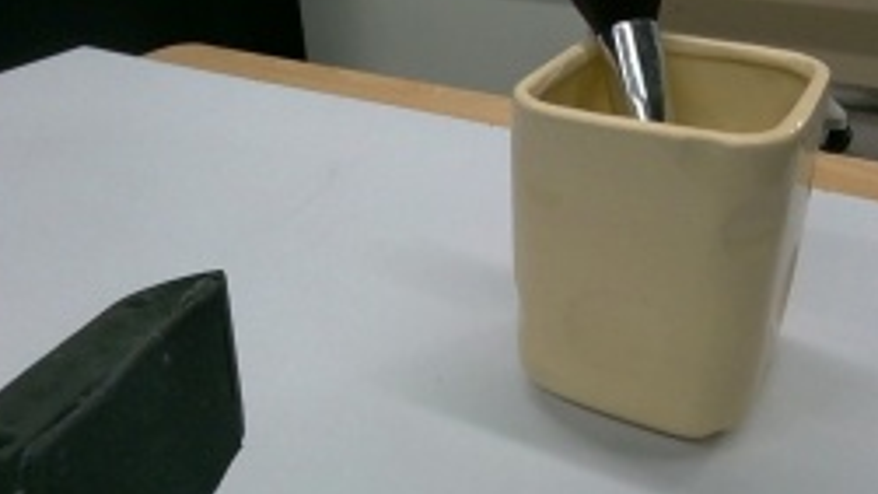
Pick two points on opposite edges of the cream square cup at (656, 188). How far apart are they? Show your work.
Physical span: about 12.8 cm
Edges: (624, 417), (679, 36)
Span in the image = sqrt((679 - 624)^2 + (417 - 36)^2) = 385 px
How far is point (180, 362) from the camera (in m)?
0.071
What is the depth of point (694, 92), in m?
0.261
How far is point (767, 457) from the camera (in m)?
0.241
